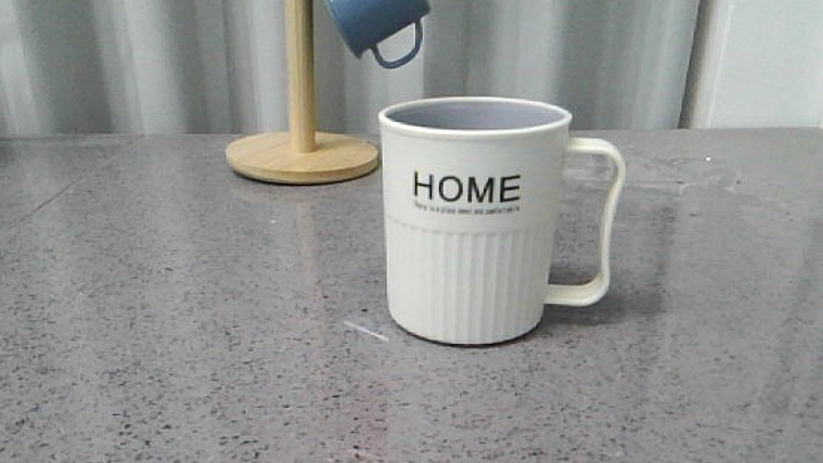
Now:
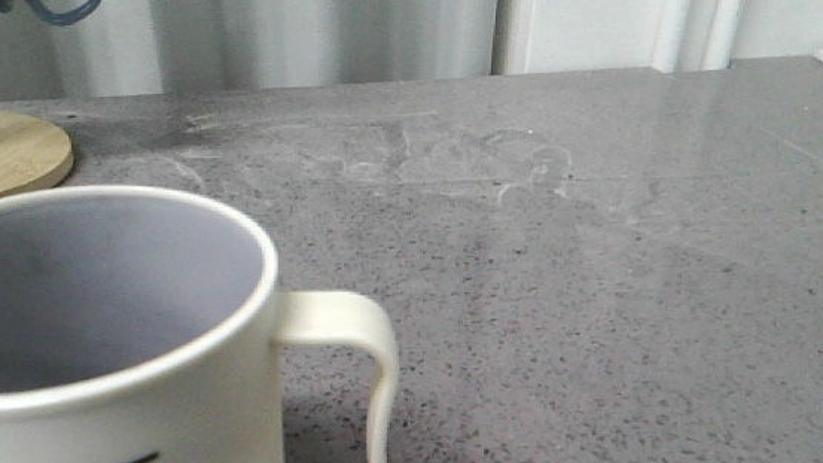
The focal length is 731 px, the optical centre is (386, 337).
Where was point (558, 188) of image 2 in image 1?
[728, 187]
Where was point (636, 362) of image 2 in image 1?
[774, 265]
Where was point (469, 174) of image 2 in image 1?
[657, 178]
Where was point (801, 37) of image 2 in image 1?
out of view
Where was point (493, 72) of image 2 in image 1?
[680, 126]
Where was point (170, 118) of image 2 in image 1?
hidden
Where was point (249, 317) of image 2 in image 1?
[562, 124]
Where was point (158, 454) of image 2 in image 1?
[519, 177]
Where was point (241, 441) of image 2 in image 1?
[548, 190]
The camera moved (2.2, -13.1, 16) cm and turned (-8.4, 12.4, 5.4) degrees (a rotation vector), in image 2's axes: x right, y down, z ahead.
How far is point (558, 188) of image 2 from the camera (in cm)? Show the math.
Same point in image 1: (728, 187)
Lens distortion: small
With the camera's turn undone = (728, 187) rotated by (8.4, -12.4, -5.4) degrees = (541, 62)
Disparity in y = 62 - 188 = -126 px
Pixels from centre = 62 - 337 = -275 px
Depth = (focal length * move down - pixels from centre * move ahead) / disparity = (731 * (-13.1) - (-275) * 16) / (-126) = (-9576.1 - (-4400)) / (-126) = -5176.1 / (-126) = 41.1 cm
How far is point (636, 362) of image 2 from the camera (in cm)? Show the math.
Same point in image 1: (774, 265)
Lens distortion: small
With the camera's turn undone = (774, 265) rotated by (8.4, -12.4, -5.4) degrees = (584, 138)
Disparity in y = 138 - 362 = -224 px
Pixels from centre = 138 - 337 = -199 px
Depth = (focal length * move down - pixels from centre * move ahead) / disparity = (731 * (-13.1) - (-199) * 16) / (-224) = (-9576.1 - (-3184)) / (-224) = -6392.1 / (-224) = 28.5 cm
